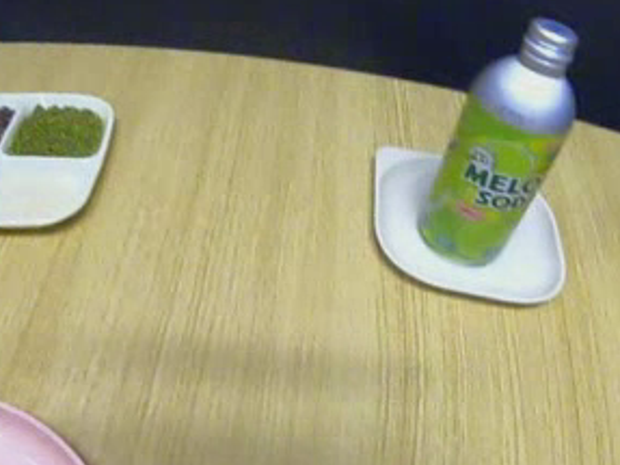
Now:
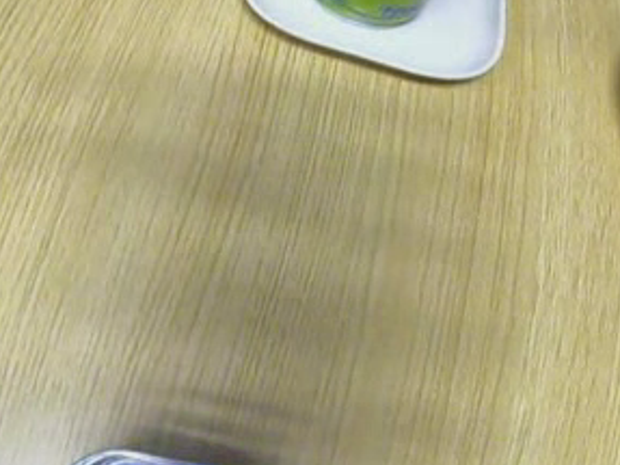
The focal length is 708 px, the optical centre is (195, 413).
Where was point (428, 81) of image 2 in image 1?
[521, 306]
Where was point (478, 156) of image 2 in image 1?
[566, 358]
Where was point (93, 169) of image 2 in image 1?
[309, 405]
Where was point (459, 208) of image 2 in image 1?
[563, 399]
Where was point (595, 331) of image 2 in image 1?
out of view
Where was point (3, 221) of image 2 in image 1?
[250, 444]
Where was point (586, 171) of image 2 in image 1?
out of view
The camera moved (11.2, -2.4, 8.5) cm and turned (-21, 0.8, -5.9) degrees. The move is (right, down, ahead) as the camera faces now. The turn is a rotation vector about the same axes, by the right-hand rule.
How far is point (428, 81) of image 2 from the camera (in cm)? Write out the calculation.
Match in image 1: (521, 306)
Lens distortion: too large to triangulate
Depth by eye ≈ 29.9 cm
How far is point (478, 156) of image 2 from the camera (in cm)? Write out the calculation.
Match in image 1: (566, 358)
Lens distortion: too large to triangulate
Depth by eye ≈ 29.4 cm
